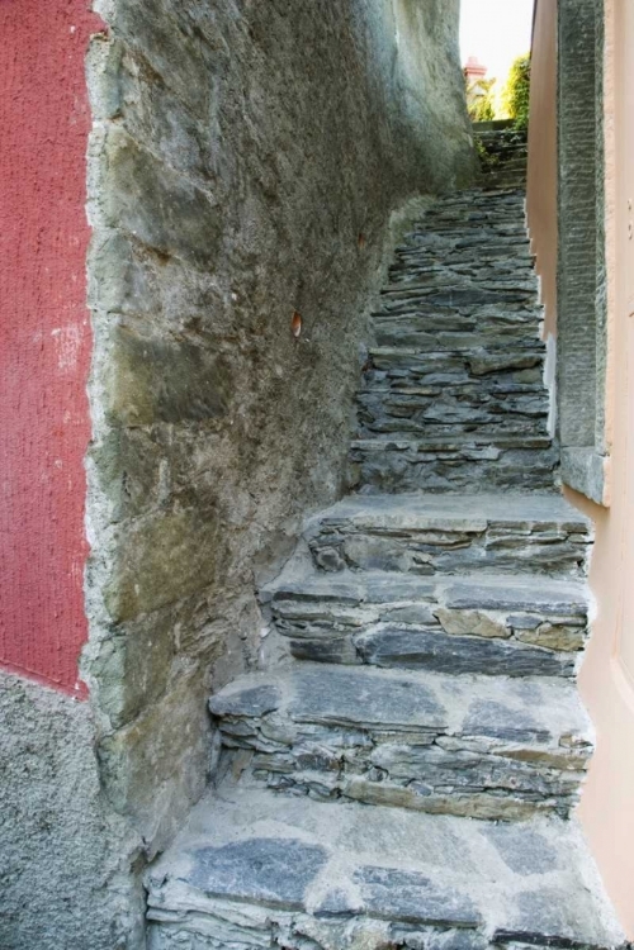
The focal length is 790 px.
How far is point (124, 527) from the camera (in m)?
1.53
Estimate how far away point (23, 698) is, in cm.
156.4
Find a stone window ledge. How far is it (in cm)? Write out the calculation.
Position in the image: (587, 473)
Endpoints: (568, 449), (609, 506)
Span in the image = √((609 − 568)² + (506 − 449)²) = 70 px
Physical span ≈ 17.8 cm
Depth = focal length × physical span ÷ span in the image = 790 × 17.8 ÷ 70 = 200.9 cm
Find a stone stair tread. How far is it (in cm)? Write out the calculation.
Position in the image: (415, 701)
Endpoints: (217, 693), (586, 716)
Span in the image = √((586 − 217)² + (716 − 693)²) = 370 px
Physical span ≈ 88.4 cm
Depth = focal length × physical span ÷ span in the image = 790 × 88.4 ÷ 370 = 188.7 cm
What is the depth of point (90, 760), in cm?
152.9
